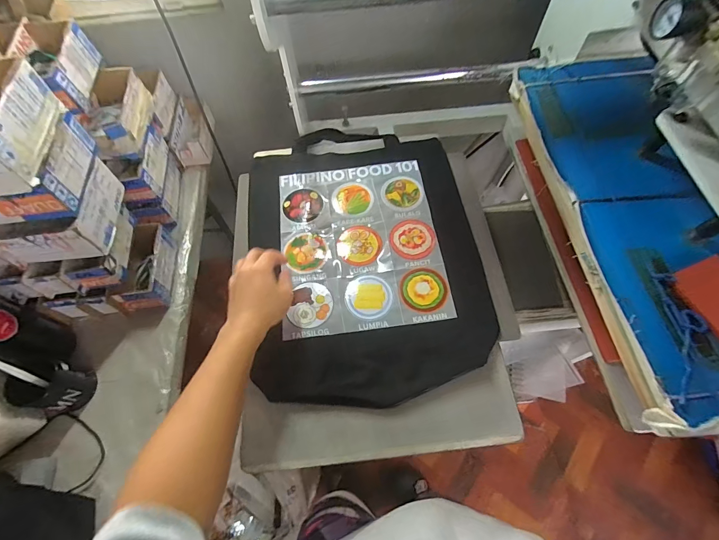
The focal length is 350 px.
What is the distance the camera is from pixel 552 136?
0.569 meters

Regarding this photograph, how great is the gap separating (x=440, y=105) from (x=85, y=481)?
3.641ft

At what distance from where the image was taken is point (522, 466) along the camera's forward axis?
4.057 ft

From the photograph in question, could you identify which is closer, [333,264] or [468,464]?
[333,264]

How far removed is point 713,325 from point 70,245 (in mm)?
881

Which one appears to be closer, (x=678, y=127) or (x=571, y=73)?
(x=678, y=127)

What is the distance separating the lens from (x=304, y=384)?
1.745 feet

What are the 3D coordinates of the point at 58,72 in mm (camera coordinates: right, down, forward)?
(-499, -327, 584)

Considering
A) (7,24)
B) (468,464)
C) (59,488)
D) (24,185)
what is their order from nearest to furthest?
1. (24,185)
2. (59,488)
3. (7,24)
4. (468,464)

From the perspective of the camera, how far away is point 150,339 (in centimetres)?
69.5

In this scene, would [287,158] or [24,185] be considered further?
[287,158]

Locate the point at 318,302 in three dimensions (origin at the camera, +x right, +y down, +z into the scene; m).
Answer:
(-0.067, 0.052, 0.572)

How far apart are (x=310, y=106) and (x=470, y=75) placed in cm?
38.8

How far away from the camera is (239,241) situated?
0.639m

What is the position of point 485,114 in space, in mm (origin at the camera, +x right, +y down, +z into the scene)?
(339, -418, 947)

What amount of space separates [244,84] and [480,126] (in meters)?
0.636

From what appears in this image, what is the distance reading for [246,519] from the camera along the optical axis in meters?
0.909

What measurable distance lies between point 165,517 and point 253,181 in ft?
1.838

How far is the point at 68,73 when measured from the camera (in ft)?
1.980

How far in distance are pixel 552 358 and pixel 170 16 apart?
1.288m

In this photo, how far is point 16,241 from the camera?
53.5 centimetres

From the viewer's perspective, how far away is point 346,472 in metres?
1.225

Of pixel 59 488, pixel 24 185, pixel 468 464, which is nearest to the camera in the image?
pixel 24 185
